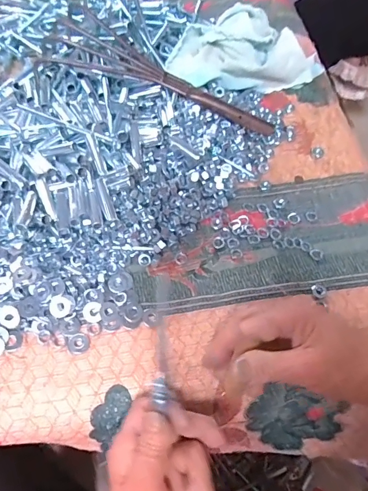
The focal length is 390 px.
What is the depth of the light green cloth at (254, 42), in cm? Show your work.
Endpoints: (168, 56), (324, 71)
Real size ≈ 20.2 cm
Size in pixels = sqrt((324 - 168)^2 + (71 - 56)^2) = 157 px
Distance from the camera = focal length * real size / size in pixels = 390 * 20.2 / 157 = 50.2 cm
